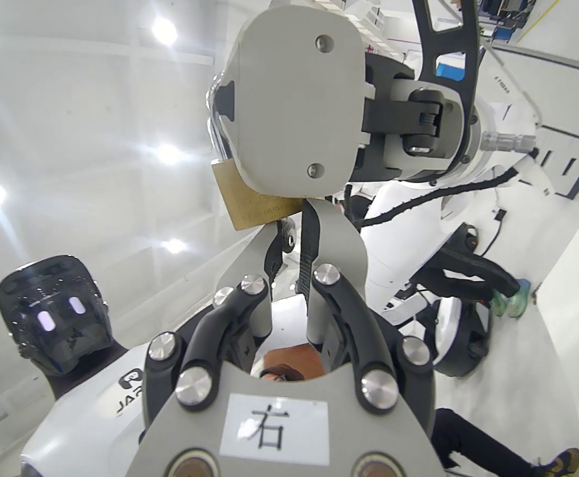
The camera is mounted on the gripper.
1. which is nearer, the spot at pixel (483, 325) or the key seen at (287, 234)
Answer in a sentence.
Of the spot at pixel (483, 325) and the key seen at (287, 234), the shallower in depth is the key seen at (287, 234).
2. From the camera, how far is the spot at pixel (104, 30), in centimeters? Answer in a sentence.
The distance between the lens and the spot at pixel (104, 30) is 227 cm.
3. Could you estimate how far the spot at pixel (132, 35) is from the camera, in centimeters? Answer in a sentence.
From the lens, the spot at pixel (132, 35) is about 247 cm away.
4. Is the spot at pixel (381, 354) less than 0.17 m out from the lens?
yes
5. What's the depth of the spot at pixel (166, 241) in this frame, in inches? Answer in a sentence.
Looking through the camera, the spot at pixel (166, 241) is about 151 in away.
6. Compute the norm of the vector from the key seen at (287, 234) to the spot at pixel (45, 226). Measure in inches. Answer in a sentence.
The spot at pixel (45, 226) lies at a distance from the key seen at (287, 234) of about 144 in.
